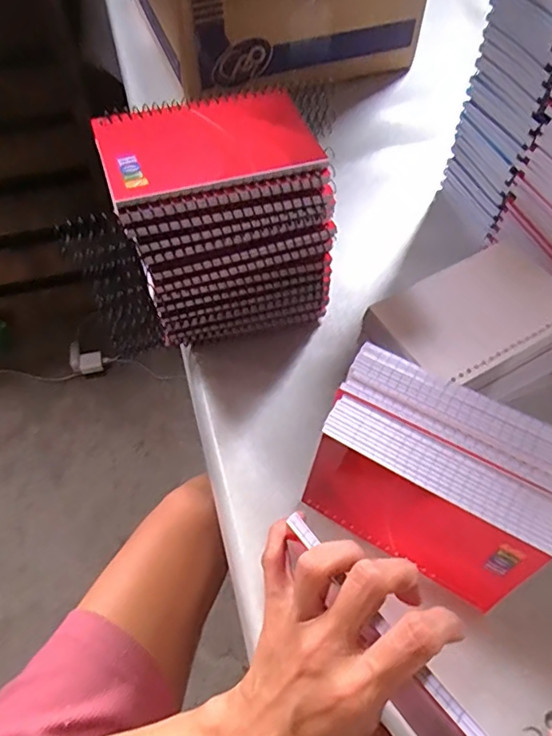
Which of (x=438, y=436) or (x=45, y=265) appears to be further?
(x=45, y=265)

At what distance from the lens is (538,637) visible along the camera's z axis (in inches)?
12.57

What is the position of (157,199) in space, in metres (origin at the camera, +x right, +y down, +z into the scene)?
(-0.067, -0.096, 0.305)

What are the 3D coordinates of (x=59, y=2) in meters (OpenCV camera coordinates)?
(-0.380, -0.640, 0.942)

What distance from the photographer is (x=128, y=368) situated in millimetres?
1317

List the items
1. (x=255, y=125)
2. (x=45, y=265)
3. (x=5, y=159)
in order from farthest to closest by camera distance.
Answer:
(x=45, y=265) → (x=5, y=159) → (x=255, y=125)

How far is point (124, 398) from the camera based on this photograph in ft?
4.08

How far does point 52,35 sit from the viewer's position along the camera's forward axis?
1.01 m

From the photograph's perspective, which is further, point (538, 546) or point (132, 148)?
point (132, 148)

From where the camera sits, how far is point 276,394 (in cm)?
40.6

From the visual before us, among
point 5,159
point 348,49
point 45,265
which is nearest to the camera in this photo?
point 348,49

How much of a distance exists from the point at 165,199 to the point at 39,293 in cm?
115.4

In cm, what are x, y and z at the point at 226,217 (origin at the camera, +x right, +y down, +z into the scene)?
(-3.0, -9.2, 32.8)

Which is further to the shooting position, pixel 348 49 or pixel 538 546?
pixel 348 49

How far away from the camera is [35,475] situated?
1180 millimetres

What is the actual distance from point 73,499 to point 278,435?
91.5 cm

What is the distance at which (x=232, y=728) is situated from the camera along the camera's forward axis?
26.1 cm

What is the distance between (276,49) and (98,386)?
93.5cm

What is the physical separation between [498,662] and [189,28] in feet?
1.92

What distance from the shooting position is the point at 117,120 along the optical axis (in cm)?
33.8

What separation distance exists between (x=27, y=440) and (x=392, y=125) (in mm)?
1025

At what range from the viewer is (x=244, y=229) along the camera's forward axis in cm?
34.1

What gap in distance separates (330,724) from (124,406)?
106.6cm
